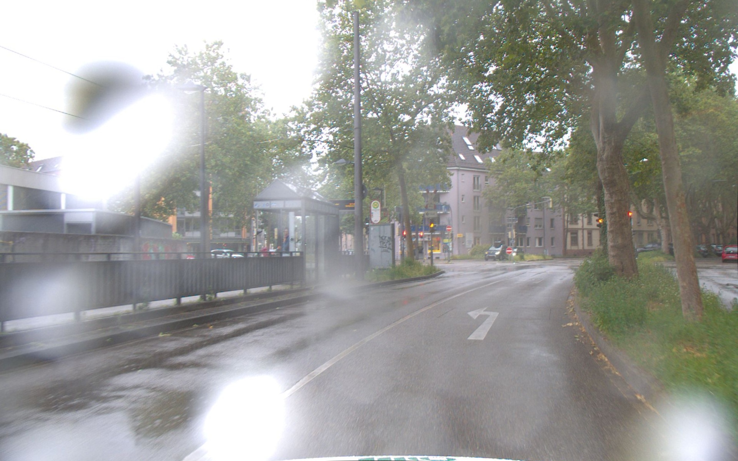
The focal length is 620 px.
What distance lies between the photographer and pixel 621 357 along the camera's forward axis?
7.17m

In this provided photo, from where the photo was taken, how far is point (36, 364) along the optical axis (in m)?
7.42

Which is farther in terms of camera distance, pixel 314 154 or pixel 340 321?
pixel 314 154

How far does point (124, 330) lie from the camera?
9.54 m

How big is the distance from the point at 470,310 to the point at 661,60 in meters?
6.19

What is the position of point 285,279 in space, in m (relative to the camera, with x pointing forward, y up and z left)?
(17.08, -1.38, 2.47)

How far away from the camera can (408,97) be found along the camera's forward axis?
99.2ft

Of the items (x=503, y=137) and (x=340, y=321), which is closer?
(x=340, y=321)

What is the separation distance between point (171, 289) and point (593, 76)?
32.9 ft

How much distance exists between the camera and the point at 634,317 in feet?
28.7

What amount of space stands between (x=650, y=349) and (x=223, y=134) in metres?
44.7

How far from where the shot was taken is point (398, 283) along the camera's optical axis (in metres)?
25.1

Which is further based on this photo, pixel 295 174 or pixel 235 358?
pixel 295 174

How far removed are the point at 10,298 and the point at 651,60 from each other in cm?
913

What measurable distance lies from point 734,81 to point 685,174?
60.6ft

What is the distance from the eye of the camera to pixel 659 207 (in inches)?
2409

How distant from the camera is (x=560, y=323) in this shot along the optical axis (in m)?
10.5

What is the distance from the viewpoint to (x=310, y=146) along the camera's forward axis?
111ft

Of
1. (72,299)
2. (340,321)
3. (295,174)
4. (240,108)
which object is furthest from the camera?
(295,174)

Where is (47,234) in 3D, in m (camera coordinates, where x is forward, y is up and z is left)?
(23.91, -0.27, 12.61)

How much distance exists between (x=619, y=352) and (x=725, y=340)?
43.9 inches

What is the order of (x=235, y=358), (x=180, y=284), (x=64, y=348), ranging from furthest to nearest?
(x=180, y=284), (x=64, y=348), (x=235, y=358)

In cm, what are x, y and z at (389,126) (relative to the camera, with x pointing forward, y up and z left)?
(3456, 534, -80)
